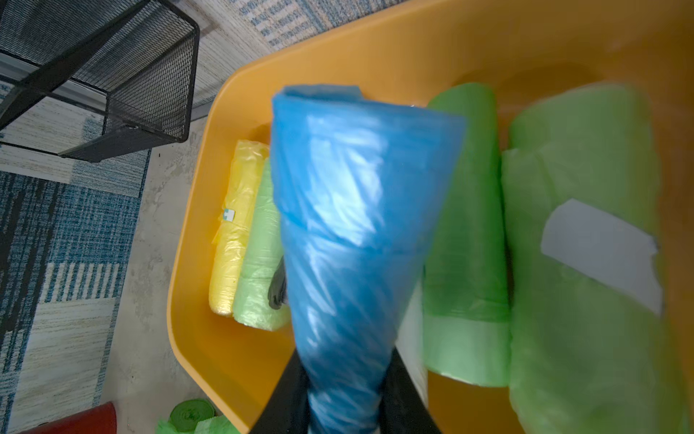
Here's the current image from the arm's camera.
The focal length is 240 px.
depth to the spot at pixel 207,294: 242 millimetres.
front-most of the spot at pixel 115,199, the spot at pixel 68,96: The spot at pixel 68,96.
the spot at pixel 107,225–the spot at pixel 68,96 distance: 237 millimetres.
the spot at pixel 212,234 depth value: 245 millimetres.
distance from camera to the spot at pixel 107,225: 525 millimetres.
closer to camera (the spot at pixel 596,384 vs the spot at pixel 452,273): The spot at pixel 596,384.
